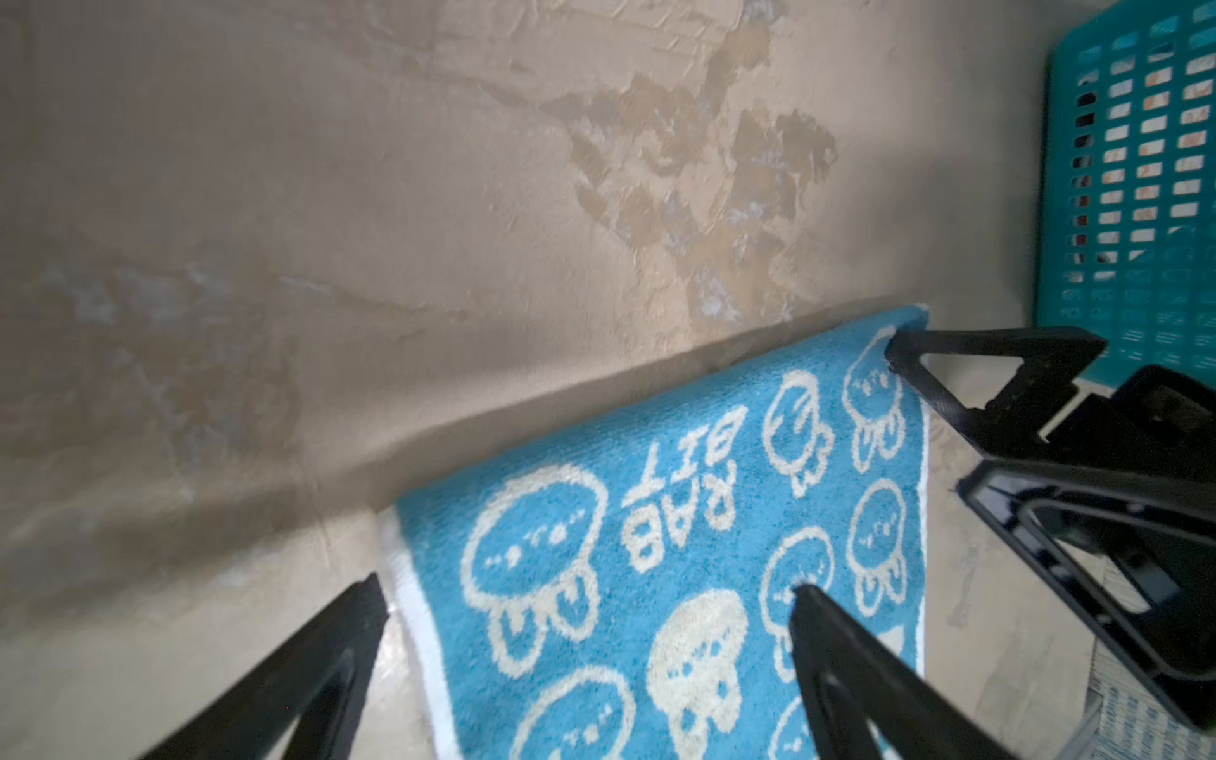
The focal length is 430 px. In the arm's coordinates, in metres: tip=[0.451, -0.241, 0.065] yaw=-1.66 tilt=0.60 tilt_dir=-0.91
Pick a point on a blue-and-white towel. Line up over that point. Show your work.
Blue-and-white towel: at (597, 568)
Where the gripper would land: (521, 537)
Error right in the picture ≈ 0.028 m
Error up in the picture ≈ -0.016 m
Picture right, in the arm's axes = (cos(yaw), sin(yaw)) = (cos(-1.66), sin(-1.66)) = (-0.089, -0.996)
Picture up, in the arm's axes = (-sin(yaw), cos(yaw)) = (0.996, -0.089)
Move = error right * picture right + error up * picture up = 0.028 * (-0.089, -0.996) + (-0.016) * (0.996, -0.089) = (-0.018, -0.026) m
Target = tip + move = (0.451, -0.241) + (-0.018, -0.026) = (0.433, -0.267) m
Distance to move = sqrt((-0.018)^2 + (-0.026)^2) = 0.032 m
Lined up before the move (within 0.02 m)? 0.032 >= 0.02, so no
